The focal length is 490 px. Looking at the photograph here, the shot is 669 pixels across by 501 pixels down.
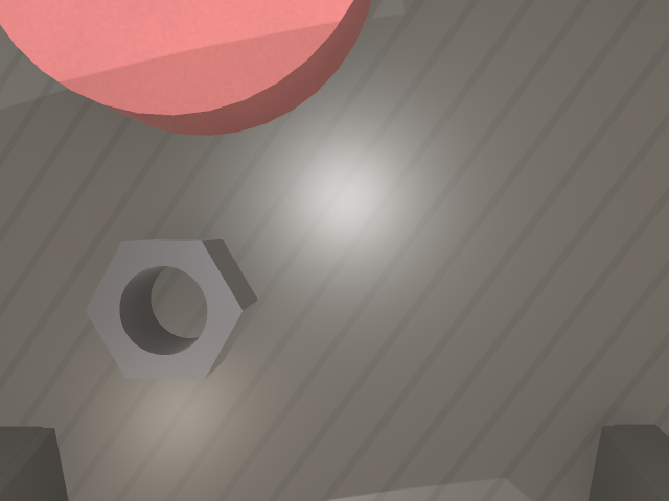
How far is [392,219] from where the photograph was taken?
10.1 centimetres

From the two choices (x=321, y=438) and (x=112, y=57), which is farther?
(x=321, y=438)

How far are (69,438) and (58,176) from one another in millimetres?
57

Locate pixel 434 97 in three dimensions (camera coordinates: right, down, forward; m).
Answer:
(0.020, -0.031, 0.099)

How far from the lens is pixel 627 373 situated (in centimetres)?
10.0

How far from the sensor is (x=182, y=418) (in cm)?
10.6

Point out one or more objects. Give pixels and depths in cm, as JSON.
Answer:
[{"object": "nut", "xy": [139, 324], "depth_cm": 9.7}]

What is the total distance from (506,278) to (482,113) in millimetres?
34

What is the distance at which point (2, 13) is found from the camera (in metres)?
0.084

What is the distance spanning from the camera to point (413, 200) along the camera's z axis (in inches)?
3.96

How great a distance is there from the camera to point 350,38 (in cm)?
9.4

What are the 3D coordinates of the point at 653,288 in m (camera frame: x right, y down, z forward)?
(0.064, 0.008, 0.099)

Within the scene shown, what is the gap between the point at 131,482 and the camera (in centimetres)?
10.7

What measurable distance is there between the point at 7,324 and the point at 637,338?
13.2 cm

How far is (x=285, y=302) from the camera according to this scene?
0.103 meters

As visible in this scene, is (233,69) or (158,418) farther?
(158,418)

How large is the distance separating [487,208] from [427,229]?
1.3cm

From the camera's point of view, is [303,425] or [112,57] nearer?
[112,57]
